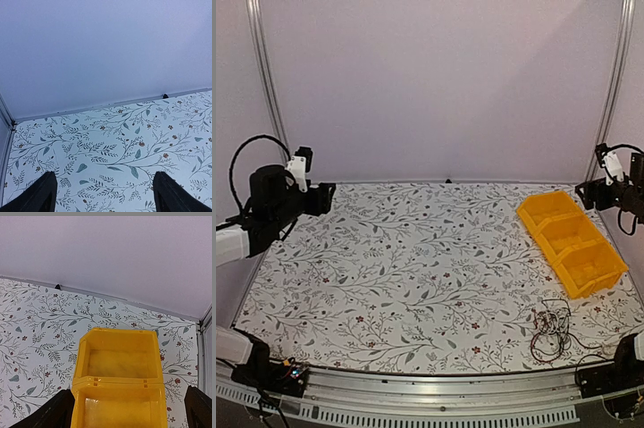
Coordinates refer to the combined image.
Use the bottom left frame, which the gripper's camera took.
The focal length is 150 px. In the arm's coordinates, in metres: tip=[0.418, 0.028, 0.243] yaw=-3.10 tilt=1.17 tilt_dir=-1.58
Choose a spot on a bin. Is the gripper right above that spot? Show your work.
Bin: at (119, 386)
Going straight down, the gripper lands at: (116, 420)
Gap right in the image ≈ 0.001 m
Gap up in the image ≈ 0.054 m
Image right, in the arm's axes = (cos(yaw), sin(yaw)) = (cos(-3.10), sin(-3.10)) = (-0.999, -0.042)
Image up, in the arm's axes = (-sin(yaw), cos(yaw)) = (0.042, -0.999)
Move = gap right × image right + gap up × image up = 0.001 × (-0.999, -0.042) + 0.054 × (0.042, -0.999) = (0.001, -0.054) m
Target = tip + move = (0.418, 0.028) + (0.001, -0.054) = (0.419, -0.026) m
Length of the move = √(0.001² + (-0.054)²) = 0.054 m
Lined up (within 0.02 m)? 0.054 ≥ 0.02, so no
